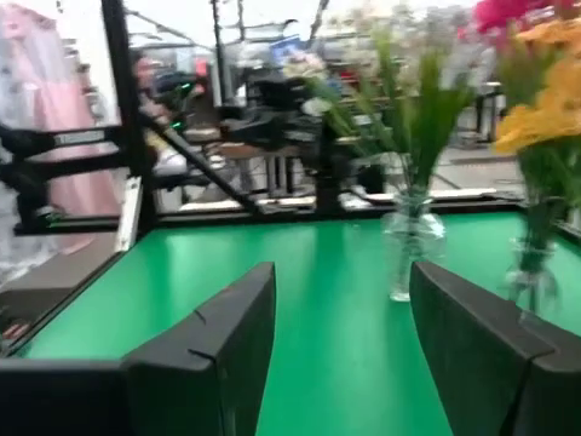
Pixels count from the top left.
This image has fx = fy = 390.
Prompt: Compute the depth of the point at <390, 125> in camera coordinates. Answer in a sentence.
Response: Measured from the camera, the point at <390, 125> is 17.5 inches away.

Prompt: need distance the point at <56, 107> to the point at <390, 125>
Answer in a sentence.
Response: The estimated distance from the point at <390, 125> to the point at <56, 107> is 140.5 inches.

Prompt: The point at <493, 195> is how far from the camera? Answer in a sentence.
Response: The point at <493, 195> has a depth from the camera of 31.8 inches.

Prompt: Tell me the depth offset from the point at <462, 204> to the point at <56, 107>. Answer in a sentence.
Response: How much farther the point at <56, 107> is than the point at <462, 204> from the camera: 97.2 inches.

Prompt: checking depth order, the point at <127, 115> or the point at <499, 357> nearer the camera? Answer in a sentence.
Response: In the depth comparison of the point at <127, 115> and the point at <499, 357>, the closer one is the point at <499, 357>.

